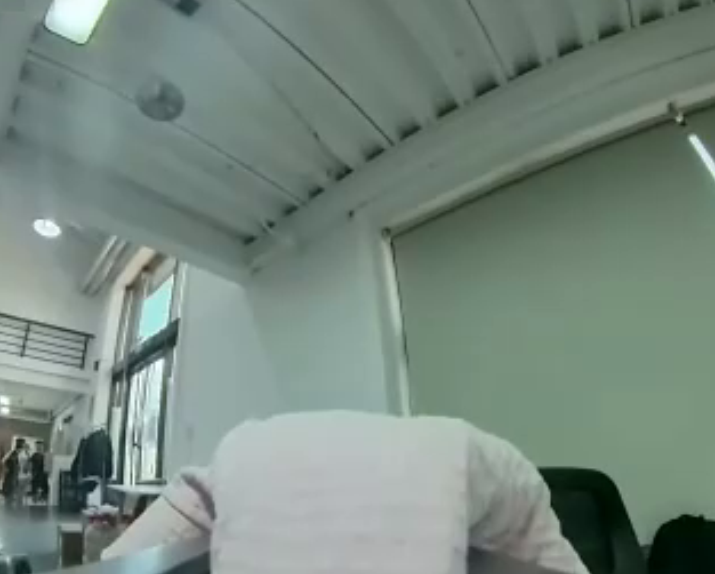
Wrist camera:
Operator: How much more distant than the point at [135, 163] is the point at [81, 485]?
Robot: 1.96 m farther.
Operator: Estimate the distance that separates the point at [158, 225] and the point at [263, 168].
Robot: The distance is about 0.84 m.
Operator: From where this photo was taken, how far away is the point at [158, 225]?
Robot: About 2.20 m from the camera.
